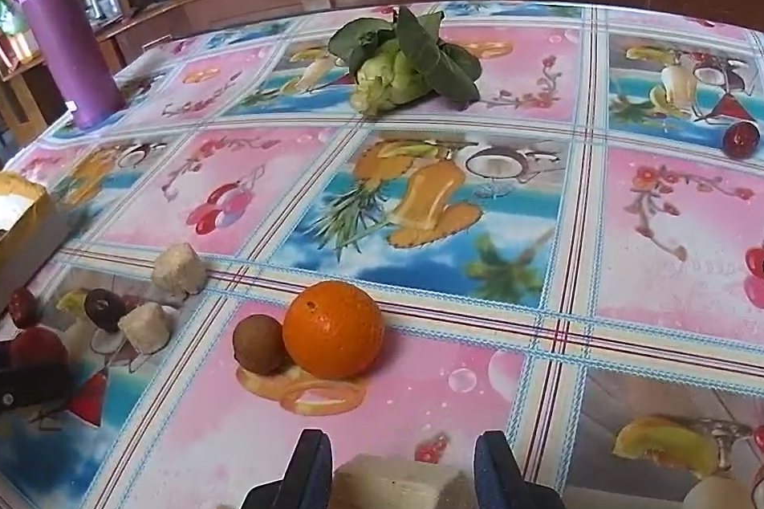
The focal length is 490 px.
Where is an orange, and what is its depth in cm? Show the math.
Position in the image: (331, 321)
Opposite edges: (283, 329), (384, 329)
Span in the image = 384 − 283 = 101 px
Physical span ≈ 3.5 cm
Depth = focal length × physical span / span in the image = 490 × 3.5 / 101 = 17.0 cm
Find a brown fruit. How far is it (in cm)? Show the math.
Position in the image: (260, 335)
Opposite edges: (252, 314), (265, 375)
Span in the image = √((265 − 252)² + (375 − 314)²) = 62 px
Physical span ≈ 2.3 cm
Depth = focal length × physical span / span in the image = 490 × 2.3 / 62 = 18.2 cm
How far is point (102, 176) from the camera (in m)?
0.338
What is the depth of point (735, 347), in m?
0.155
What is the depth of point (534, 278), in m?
0.194
